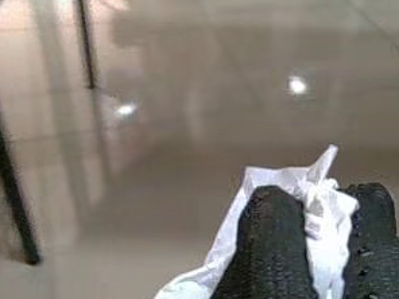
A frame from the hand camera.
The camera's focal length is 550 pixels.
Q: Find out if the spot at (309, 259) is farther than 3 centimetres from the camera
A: yes
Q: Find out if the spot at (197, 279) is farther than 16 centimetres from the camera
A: no
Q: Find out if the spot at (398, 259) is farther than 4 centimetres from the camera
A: yes
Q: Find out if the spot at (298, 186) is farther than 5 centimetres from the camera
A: yes
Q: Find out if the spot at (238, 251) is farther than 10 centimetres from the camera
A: no
